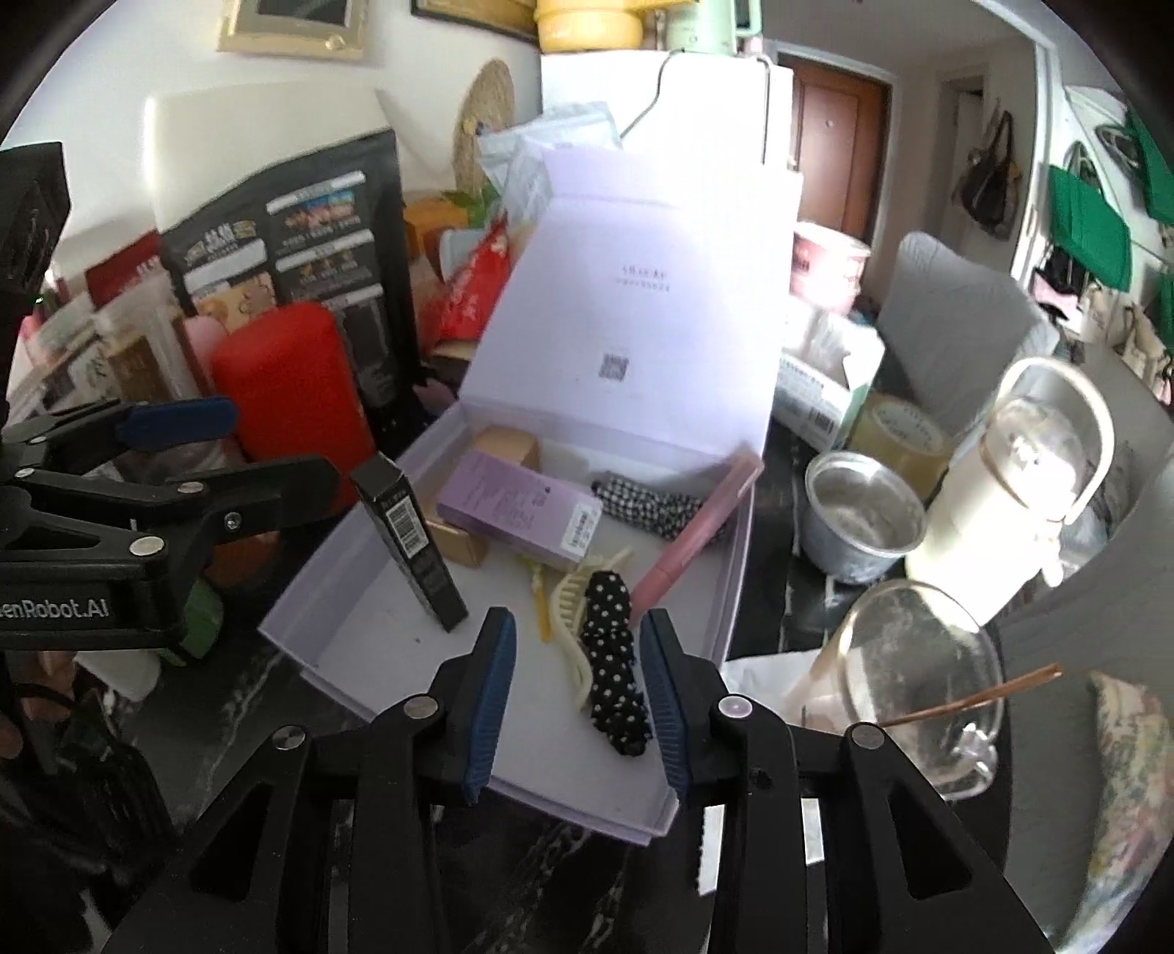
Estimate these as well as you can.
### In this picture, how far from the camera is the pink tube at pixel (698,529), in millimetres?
It's about 252 mm away.

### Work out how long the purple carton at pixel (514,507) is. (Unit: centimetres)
It's about 9.2 cm long.

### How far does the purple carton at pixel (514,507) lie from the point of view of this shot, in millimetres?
The camera is 258 mm from the purple carton at pixel (514,507).

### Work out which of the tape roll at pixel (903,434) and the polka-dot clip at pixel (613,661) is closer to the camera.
The polka-dot clip is nearer the lens.

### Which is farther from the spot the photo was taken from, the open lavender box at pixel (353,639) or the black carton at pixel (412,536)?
That would be the open lavender box.

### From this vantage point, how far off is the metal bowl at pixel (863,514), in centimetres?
About 29.9 cm from the camera.

